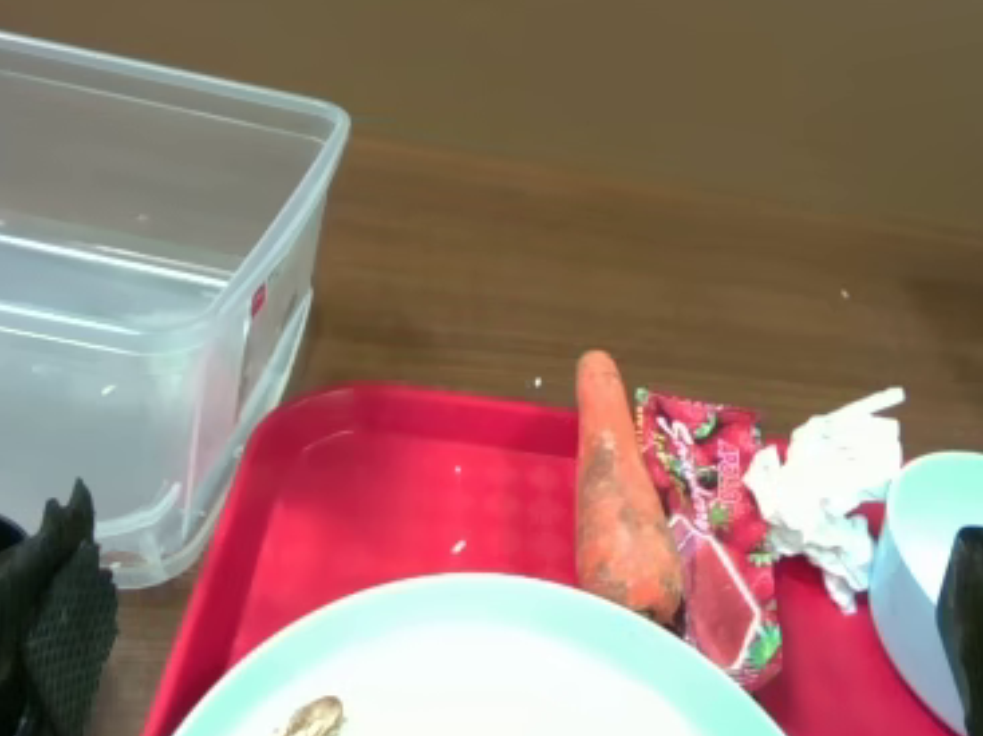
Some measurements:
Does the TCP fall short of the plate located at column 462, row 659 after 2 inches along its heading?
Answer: yes
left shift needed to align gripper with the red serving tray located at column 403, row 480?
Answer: yes
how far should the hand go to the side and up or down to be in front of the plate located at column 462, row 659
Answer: 0.8 inches left and 6.0 inches down
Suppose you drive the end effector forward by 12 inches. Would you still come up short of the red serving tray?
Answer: no
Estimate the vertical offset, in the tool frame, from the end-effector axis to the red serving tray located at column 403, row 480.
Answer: 5.9 inches down
